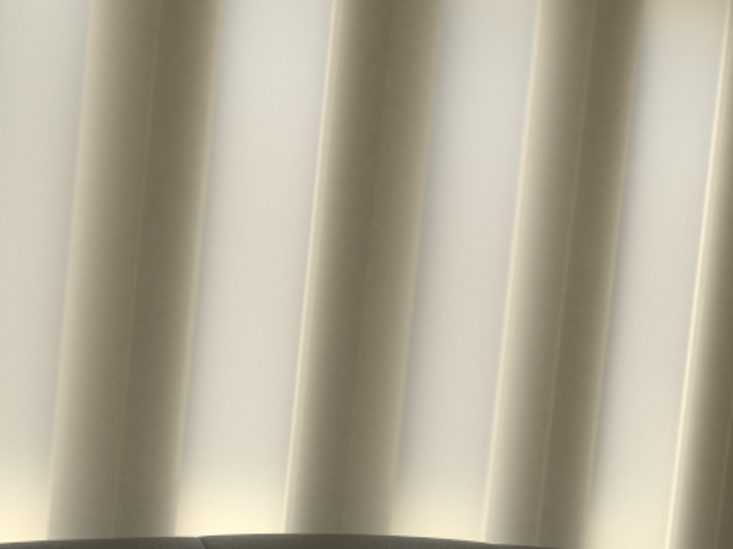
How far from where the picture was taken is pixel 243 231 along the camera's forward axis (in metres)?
3.60

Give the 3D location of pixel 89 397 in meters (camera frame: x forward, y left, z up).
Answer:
(3.49, 0.63, -0.28)

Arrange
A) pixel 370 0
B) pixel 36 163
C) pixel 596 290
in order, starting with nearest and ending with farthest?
pixel 36 163, pixel 370 0, pixel 596 290

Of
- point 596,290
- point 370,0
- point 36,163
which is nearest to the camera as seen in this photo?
point 36,163

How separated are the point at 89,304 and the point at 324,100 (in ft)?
2.41

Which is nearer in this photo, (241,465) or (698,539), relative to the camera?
(241,465)

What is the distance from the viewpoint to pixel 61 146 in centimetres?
345

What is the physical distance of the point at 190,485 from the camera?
3573mm

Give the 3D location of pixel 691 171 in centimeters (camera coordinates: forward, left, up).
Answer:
(401, -87, 28)

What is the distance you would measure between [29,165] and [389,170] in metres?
0.84

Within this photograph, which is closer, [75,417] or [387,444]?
[75,417]

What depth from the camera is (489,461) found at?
3.83 meters

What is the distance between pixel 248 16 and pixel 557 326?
1.10 metres

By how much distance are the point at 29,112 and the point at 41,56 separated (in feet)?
0.41

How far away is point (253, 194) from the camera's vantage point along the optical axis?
11.8 feet

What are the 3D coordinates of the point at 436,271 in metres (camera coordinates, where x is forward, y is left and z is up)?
(3.77, -0.18, 0.01)

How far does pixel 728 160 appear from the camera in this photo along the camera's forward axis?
405cm

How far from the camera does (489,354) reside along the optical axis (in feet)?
12.5

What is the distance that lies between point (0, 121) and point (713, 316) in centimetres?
190

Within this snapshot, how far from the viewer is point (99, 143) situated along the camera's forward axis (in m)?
3.48

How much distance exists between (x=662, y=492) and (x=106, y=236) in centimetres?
163

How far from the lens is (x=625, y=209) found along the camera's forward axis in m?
3.94
